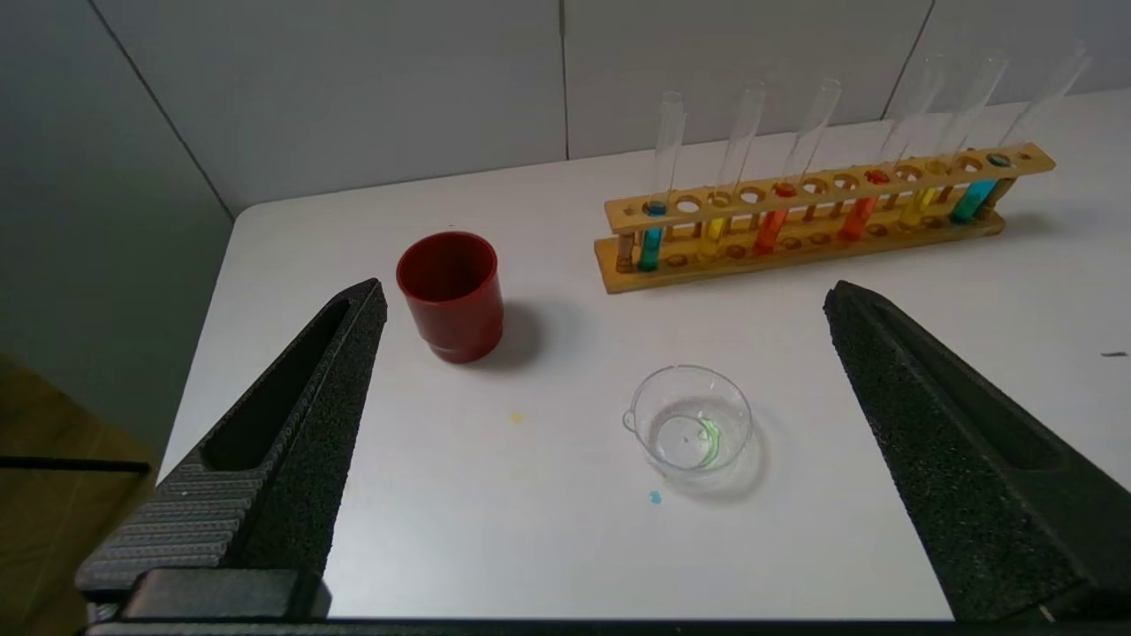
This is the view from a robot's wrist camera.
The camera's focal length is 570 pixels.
If this camera image were flipped horizontally twice, which side of the tube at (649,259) would the red cup be on: left or right?
Answer: left
Listing the red cup and the tube by position from left to right, someone accidentally reversed the order. Which ended up first, the red cup or the tube?
Answer: the tube
